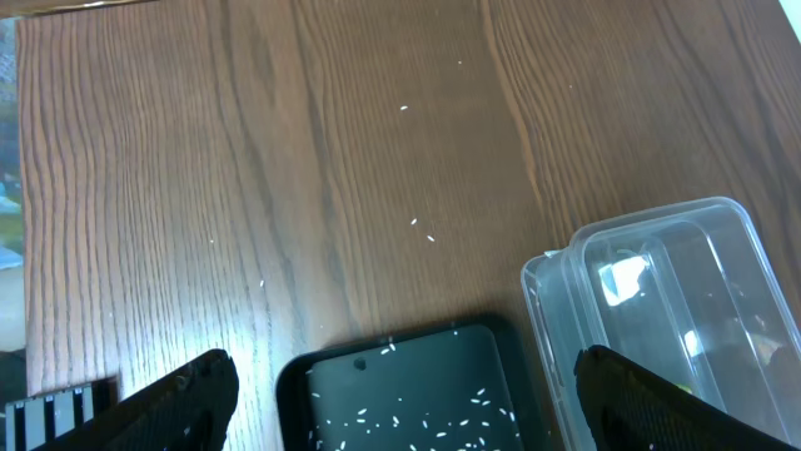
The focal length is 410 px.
| the black tray located at (373,393) offset from gripper (L/R) | 0.9 inches left |
| forward end effector travel left to the black tray located at (373,393) | 6.4 inches |
| the black tray located at (373,393) height off gripper centerline, wrist view | 7.6 inches down |
